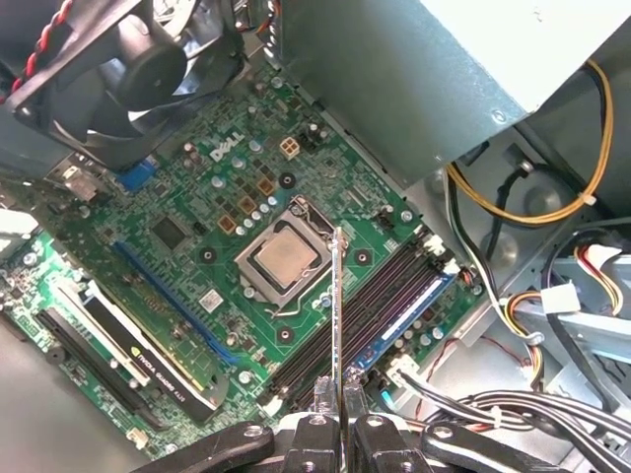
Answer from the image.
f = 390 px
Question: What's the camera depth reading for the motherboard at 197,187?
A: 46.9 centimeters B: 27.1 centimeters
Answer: B

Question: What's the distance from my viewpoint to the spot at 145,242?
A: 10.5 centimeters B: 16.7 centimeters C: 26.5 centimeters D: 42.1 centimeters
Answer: C

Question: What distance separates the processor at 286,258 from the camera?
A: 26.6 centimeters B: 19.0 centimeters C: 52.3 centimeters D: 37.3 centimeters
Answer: A

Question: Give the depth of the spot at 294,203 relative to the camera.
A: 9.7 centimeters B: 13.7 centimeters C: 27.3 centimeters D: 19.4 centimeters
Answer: C

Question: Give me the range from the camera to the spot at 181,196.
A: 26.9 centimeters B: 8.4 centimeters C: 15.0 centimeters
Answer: A

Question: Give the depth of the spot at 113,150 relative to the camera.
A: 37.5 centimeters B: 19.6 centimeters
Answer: B

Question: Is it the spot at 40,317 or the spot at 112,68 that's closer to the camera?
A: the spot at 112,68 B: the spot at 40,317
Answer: A

